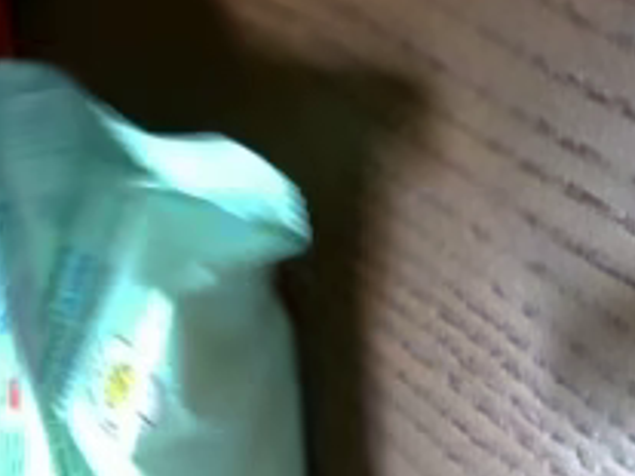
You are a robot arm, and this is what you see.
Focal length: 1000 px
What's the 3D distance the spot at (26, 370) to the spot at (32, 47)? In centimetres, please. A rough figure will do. 7 centimetres
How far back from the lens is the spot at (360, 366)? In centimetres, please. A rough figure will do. 13 centimetres
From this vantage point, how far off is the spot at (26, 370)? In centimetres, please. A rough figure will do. 13 centimetres
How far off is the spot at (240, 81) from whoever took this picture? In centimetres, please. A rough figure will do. 14 centimetres
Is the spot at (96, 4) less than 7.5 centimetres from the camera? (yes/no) No
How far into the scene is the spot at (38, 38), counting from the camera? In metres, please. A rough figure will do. 0.17 metres
